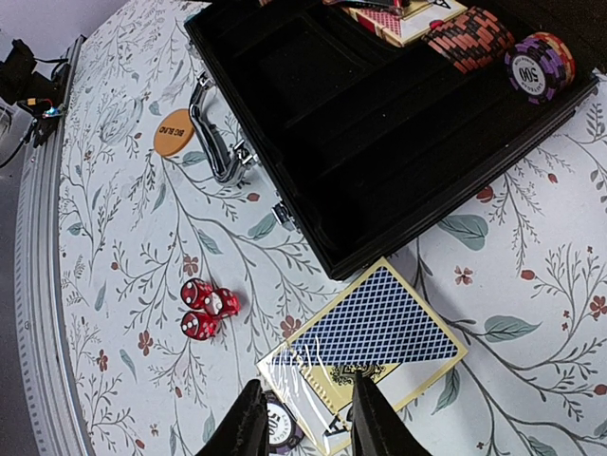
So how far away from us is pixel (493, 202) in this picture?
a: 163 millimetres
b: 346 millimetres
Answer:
a
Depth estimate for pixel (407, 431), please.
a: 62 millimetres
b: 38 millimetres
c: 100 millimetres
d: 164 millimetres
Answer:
a
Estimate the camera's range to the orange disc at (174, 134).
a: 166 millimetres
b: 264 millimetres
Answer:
b
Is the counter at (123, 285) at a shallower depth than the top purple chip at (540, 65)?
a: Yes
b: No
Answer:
b
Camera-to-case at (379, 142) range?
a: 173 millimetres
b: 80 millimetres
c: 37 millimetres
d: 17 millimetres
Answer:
a
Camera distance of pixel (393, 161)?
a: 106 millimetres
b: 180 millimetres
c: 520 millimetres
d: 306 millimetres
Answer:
b
